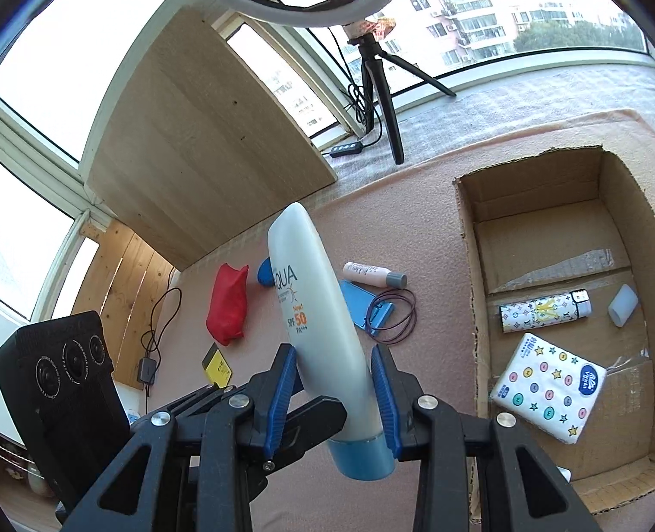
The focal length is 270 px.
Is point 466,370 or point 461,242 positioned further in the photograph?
point 461,242

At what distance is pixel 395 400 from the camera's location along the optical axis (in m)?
0.074

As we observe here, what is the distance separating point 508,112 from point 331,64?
28.4 cm

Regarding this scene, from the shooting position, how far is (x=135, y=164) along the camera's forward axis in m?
0.417

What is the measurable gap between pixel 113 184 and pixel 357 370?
26.85 inches

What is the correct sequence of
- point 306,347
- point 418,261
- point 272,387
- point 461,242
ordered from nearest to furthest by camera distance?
point 272,387 → point 306,347 → point 461,242 → point 418,261

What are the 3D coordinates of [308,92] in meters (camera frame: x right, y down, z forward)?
(-0.037, -0.323, 0.418)

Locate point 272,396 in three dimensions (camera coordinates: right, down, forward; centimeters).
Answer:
(-1.8, 4.2, 7.7)

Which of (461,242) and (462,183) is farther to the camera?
(461,242)

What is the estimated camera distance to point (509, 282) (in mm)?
181

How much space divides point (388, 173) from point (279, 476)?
0.401 metres

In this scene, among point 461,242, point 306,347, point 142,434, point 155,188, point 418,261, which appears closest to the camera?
point 142,434

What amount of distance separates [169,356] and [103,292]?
0.292 m

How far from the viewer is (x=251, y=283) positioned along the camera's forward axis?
417mm

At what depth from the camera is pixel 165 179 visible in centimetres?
44.5

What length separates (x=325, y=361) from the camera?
0.329 ft

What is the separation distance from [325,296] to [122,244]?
0.798 m

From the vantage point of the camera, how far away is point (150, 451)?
0.157 ft

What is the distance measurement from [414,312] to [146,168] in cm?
54.9

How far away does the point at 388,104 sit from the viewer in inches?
11.91

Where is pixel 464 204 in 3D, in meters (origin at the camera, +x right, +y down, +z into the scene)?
(0.110, -0.052, 0.191)

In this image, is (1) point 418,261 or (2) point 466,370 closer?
(2) point 466,370

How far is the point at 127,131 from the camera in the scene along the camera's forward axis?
35.7 cm
